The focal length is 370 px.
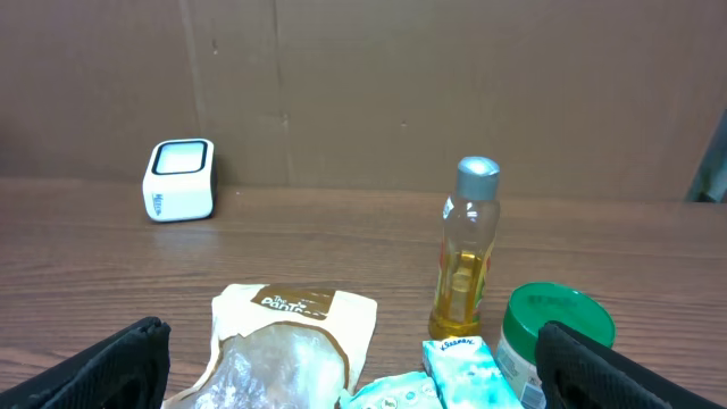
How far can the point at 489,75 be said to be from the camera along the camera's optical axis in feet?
1.775

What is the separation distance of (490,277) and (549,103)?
0.991 feet

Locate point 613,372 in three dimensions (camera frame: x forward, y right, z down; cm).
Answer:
(6.9, 4.8, 3.2)

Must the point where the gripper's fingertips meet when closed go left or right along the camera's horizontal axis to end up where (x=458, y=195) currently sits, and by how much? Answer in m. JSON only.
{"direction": "right", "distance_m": 0.075}

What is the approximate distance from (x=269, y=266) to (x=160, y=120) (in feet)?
1.213

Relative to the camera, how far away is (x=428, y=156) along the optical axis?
0.603 meters

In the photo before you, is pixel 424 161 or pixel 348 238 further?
pixel 424 161

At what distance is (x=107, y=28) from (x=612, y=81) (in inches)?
30.13

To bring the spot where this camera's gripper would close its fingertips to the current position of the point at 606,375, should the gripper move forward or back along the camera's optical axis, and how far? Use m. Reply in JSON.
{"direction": "back", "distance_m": 0.024}

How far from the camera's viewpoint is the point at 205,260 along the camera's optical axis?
44.4 cm

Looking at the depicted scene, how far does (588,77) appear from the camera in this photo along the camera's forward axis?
53.0cm

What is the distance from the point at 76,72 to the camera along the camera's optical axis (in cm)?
60.4

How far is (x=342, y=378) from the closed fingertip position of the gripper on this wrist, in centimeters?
20.9

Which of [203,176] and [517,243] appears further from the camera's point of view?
[203,176]

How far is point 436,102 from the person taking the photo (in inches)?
22.24

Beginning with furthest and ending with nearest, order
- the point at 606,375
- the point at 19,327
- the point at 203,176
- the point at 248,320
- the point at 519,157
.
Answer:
the point at 519,157 → the point at 203,176 → the point at 19,327 → the point at 248,320 → the point at 606,375

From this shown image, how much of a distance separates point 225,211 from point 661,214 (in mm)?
668

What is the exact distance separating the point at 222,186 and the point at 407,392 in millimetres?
506

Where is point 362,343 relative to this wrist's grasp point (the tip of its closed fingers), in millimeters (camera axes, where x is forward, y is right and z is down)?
(227, 3, 88)

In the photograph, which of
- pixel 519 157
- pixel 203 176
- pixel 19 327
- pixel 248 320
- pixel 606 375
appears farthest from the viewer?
pixel 519 157

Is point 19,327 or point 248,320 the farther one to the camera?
point 19,327

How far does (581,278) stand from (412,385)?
26.4 cm

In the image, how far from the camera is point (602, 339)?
224 millimetres

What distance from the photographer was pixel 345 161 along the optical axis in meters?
0.619

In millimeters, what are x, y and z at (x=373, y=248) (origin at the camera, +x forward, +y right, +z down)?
(469, 16, 57)

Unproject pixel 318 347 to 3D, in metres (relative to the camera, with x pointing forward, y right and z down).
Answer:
(0.291, -0.033, 0.114)

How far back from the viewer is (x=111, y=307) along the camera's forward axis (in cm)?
36.9
